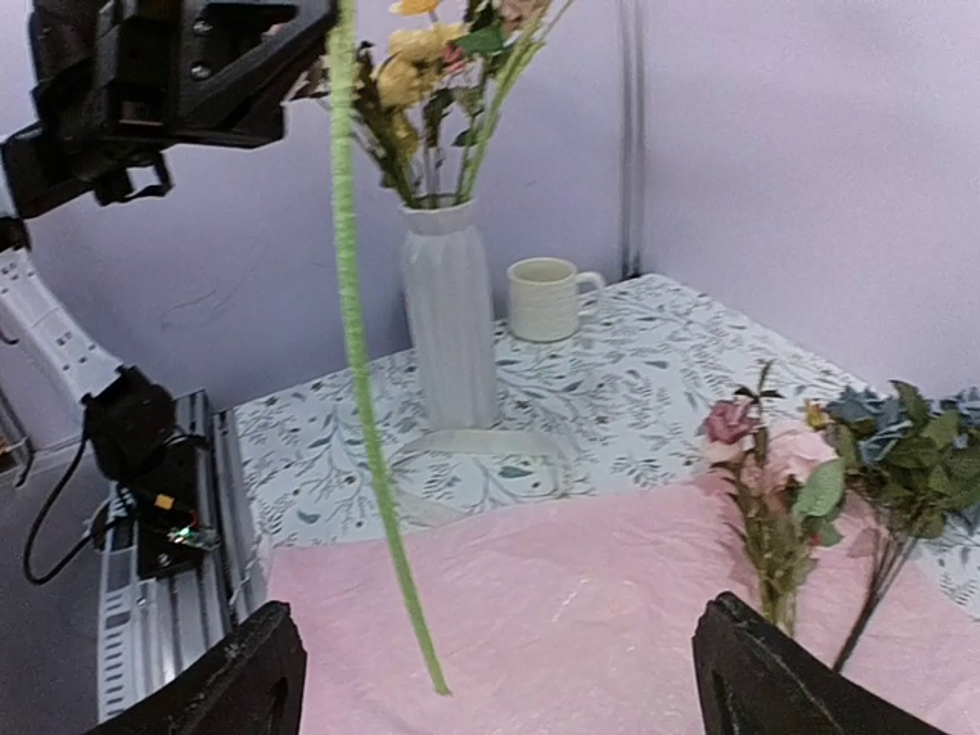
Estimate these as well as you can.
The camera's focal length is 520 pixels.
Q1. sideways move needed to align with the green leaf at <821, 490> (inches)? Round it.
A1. 10 inches to the right

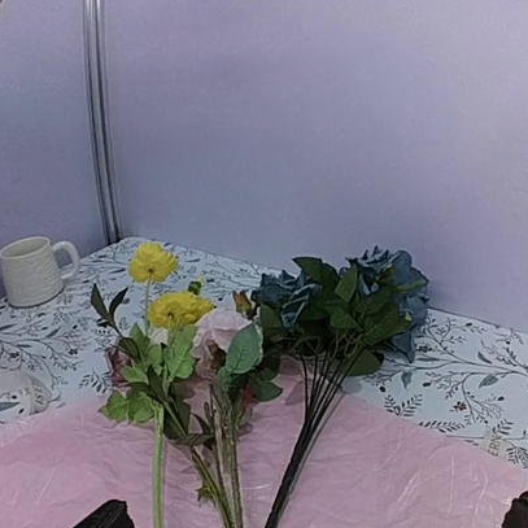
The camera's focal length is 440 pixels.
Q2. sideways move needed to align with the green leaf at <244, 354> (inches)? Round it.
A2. 3 inches to the left

